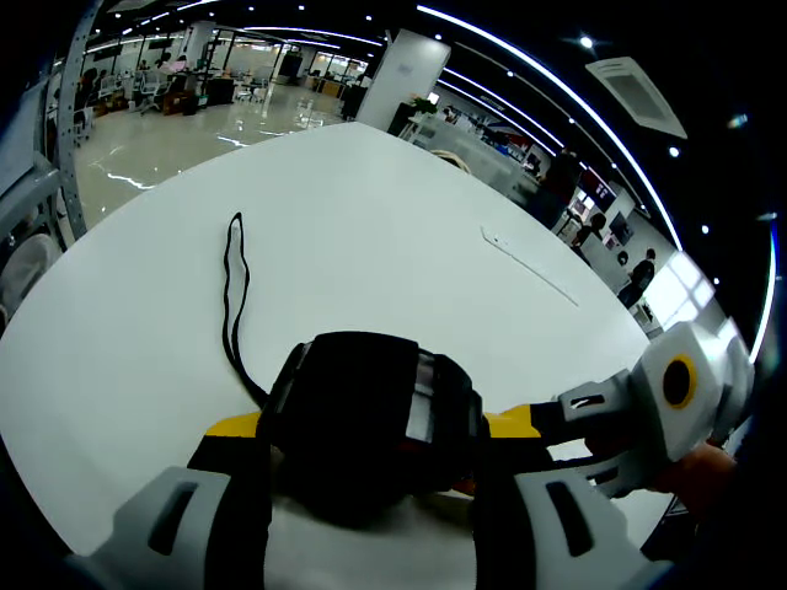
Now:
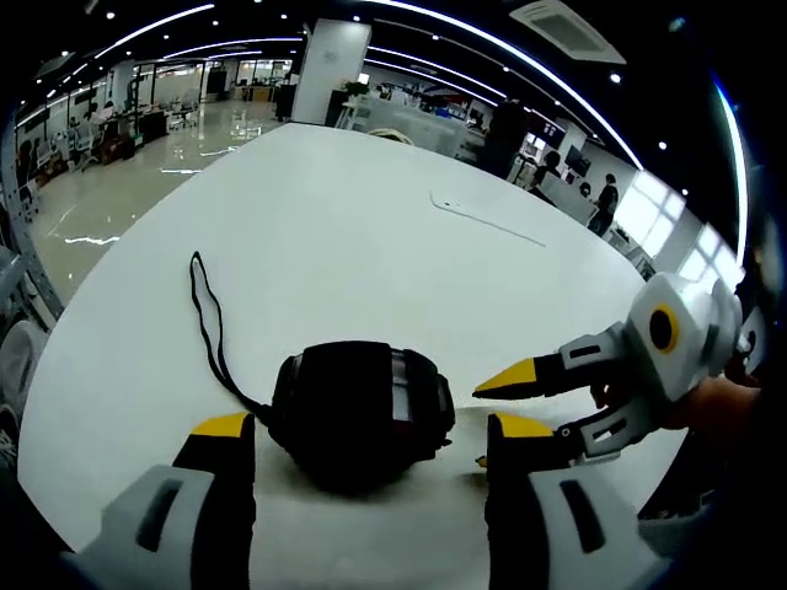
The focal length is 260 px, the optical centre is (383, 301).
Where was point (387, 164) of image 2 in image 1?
[443, 186]
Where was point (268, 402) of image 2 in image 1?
[268, 389]
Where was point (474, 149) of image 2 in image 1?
[525, 193]
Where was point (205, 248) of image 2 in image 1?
[248, 213]
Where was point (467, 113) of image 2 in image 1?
[525, 157]
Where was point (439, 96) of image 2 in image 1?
[502, 133]
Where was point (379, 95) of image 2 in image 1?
[445, 118]
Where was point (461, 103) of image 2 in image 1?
[521, 145]
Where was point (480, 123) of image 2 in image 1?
[536, 169]
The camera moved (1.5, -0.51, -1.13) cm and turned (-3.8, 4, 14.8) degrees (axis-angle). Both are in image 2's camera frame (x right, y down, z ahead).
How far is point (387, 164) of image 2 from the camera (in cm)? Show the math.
Match in image 1: (443, 186)
Lens distortion: too large to triangulate
Depth ≈ 59.4 cm
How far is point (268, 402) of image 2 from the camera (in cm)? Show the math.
Match in image 1: (268, 389)
Lens distortion: too large to triangulate
Depth ≈ 15.1 cm
